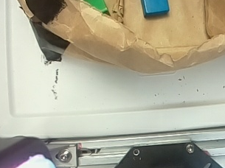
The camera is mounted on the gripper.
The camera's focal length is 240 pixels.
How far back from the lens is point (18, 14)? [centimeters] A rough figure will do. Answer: That's 31 cm.
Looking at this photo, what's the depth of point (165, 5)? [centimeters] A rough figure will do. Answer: Roughly 28 cm.
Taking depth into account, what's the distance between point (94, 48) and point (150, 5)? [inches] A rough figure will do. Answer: They're about 5 in apart.
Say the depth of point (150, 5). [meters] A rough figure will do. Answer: About 0.27 m from the camera.
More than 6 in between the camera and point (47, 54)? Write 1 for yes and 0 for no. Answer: 1
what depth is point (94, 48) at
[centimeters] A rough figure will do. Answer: Looks like 19 cm.
